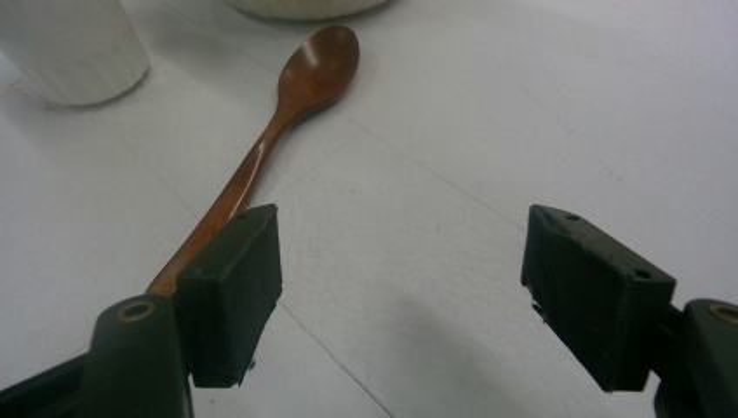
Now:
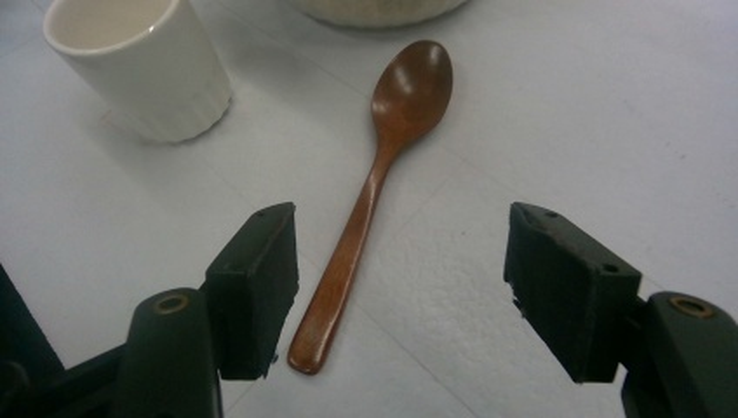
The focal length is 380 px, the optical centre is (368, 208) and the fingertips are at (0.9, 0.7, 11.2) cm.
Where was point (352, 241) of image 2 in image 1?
[234, 192]
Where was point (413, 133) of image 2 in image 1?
[314, 100]
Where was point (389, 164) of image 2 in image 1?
[284, 125]
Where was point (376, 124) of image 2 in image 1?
[280, 92]
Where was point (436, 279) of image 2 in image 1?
[318, 231]
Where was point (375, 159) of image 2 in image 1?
[271, 120]
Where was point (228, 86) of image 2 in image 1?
[145, 59]
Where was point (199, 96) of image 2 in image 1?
[105, 55]
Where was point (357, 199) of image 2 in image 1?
[247, 154]
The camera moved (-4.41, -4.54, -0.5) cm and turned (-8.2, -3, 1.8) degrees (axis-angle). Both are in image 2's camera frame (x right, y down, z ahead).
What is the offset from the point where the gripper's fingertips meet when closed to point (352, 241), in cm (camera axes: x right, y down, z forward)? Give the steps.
In image 1: (234, 192)
Lens distortion: small
Corrected for the turn = (234, 192) rotated by (8.2, 3, -1.8) degrees = (253, 141)
Parallax in y = 141 - 241 = -100 px
Pixels from centre = 141 - 208 = -67 px
Depth = (focal length * move down - pixels from centre * move ahead) / parallax = (380 * (-4.54) - (-67) * (-0.5)) / (-100) = (-1725.2 - 33.5) / (-100) = -1758.7 / (-100) = 17.6 cm
Right of the camera = (x - centre x) * depth / focal length = (352 - 368) * 17.6 / 380 = -0.7 cm
Down from the camera = (y - centre y) * depth / focal length = (241 - 208) * 17.6 / 380 = 1.5 cm
From the fingertips = (right, down, depth) - fingertips = (-0.7, 1.5, 17.6) - (0.9, 0.7, 11.2) = (-1.6, 0.8, 6.4) cm
Between the fingers? no
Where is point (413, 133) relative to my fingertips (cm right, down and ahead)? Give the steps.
In image 1: (314, 100)
Lens distortion: small
Corrected for the turn = (314, 100) rotated by (8.2, 3, -1.8) degrees = (327, 41)
Parallax in y = 41 - 133 = -92 px
Pixels from centre = 41 - 208 = -167 px
Depth = (focal length * move down - pixels from centre * move ahead) / parallax = (380 * (-4.54) - (-167) * (-0.5)) / (-92) = (-1725.2 - 83.5) / (-92) = -1808.7 / (-92) = 19.7 cm
Right of the camera = (x - centre x) * depth / focal length = (413 - 368) * 19.7 / 380 = 2.3 cm
Down from the camera = (y - centre y) * depth / focal length = (133 - 208) * 19.7 / 380 = -3.9 cm
From the fingertips = (right, down, depth) - fingertips = (2.3, -3.9, 19.7) - (0.9, 0.7, 11.2) = (1.4, -4.6, 8.5) cm
Between the fingers? no
